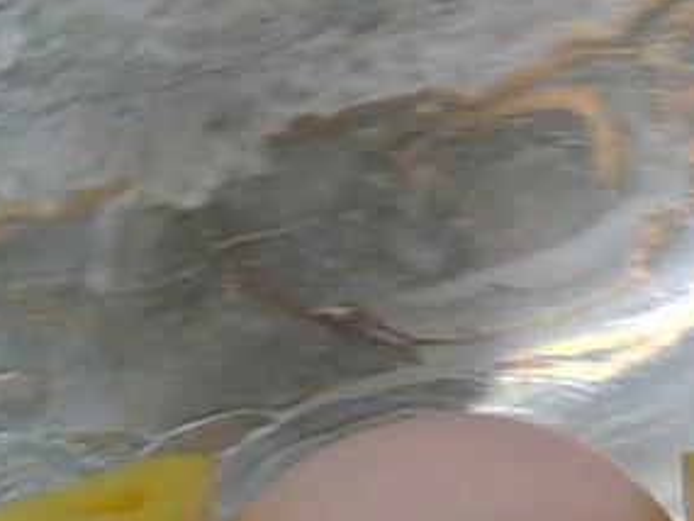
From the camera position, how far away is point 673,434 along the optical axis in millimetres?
137

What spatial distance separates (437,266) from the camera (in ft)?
0.410

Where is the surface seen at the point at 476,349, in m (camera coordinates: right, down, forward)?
(0.017, 0.012, 0.129)

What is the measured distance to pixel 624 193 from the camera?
12.3 centimetres

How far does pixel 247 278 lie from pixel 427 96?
3.2 cm

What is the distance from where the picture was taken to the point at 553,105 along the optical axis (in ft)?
0.388

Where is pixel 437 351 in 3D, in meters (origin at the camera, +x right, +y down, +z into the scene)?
(0.012, 0.012, 0.129)

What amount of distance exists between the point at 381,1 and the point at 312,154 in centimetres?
2.1

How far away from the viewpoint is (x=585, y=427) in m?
0.135

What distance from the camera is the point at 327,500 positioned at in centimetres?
8.1

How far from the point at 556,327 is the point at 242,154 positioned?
48mm

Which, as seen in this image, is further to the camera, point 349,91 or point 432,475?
point 349,91

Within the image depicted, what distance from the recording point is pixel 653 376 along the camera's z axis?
0.436 feet

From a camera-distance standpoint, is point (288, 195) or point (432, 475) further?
point (288, 195)

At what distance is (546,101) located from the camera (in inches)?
4.64

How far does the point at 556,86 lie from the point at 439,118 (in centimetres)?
1.5

